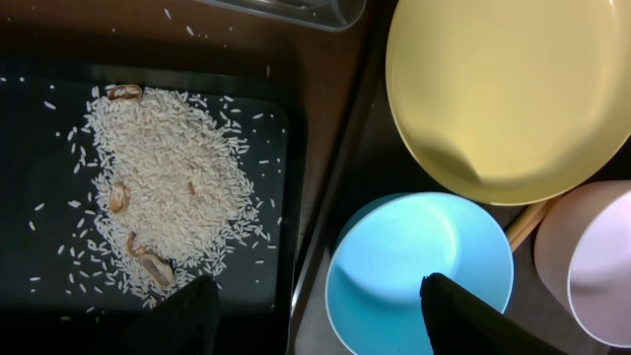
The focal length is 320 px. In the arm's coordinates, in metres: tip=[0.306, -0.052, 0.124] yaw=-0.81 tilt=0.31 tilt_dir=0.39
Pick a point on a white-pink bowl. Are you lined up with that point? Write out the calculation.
White-pink bowl: pixel (584, 235)
Spot straight below the gripper: (294, 196)
Offset right in the image ≈ 0.179 m
Offset up in the image ≈ -0.017 m
Image right, in the arm's axes = (cos(yaw), sin(yaw)) = (cos(-0.81), sin(-0.81)) = (0.689, -0.724)
Image up, in the arm's axes = (-sin(yaw), cos(yaw)) = (0.724, 0.689)
Move = offset right × image right + offset up × image up = 0.179 × (0.689, -0.724) + (-0.017) × (0.724, 0.689) = (0.111, -0.141) m
New position = tip + move = (0.306, -0.052) + (0.111, -0.141) = (0.417, -0.193) m
Distance to move = √(0.111² + (-0.141)²) = 0.179 m
Lined up (within 0.02 m)? 0.179 ≥ 0.02, so no
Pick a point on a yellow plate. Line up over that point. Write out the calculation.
Yellow plate: pixel (509, 69)
Spot straight below the gripper: (294, 196)
Offset right in the image ≈ 0.148 m
Offset up in the image ≈ 0.089 m
Image right, in the arm's axes = (cos(yaw), sin(yaw)) = (cos(-0.81), sin(-0.81)) = (0.689, -0.724)
Image up, in the arm's axes = (-sin(yaw), cos(yaw)) = (0.724, 0.689)
Move = offset right × image right + offset up × image up = 0.148 × (0.689, -0.724) + 0.089 × (0.724, 0.689) = (0.166, -0.046) m
New position = tip + move = (0.306, -0.052) + (0.166, -0.046) = (0.472, -0.098) m
Distance to move = √(0.166² + (-0.046)²) = 0.172 m
Lined up already (within 0.02 m)? 0.172 ≥ 0.02, so no
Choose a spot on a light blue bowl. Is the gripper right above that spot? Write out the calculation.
Light blue bowl: pixel (417, 235)
Spot straight below the gripper: (294, 196)
Offset right in the image ≈ 0.091 m
Offset up in the image ≈ -0.030 m
Image right, in the arm's axes = (cos(yaw), sin(yaw)) = (cos(-0.81), sin(-0.81)) = (0.689, -0.724)
Image up, in the arm's axes = (-sin(yaw), cos(yaw)) = (0.724, 0.689)
Move = offset right × image right + offset up × image up = 0.091 × (0.689, -0.724) + (-0.030) × (0.724, 0.689) = (0.041, -0.087) m
New position = tip + move = (0.306, -0.052) + (0.041, -0.087) = (0.347, -0.139) m
Distance to move = √(0.041² + (-0.087)²) = 0.096 m
Lined up (within 0.02 m)? 0.096 ≥ 0.02, so no
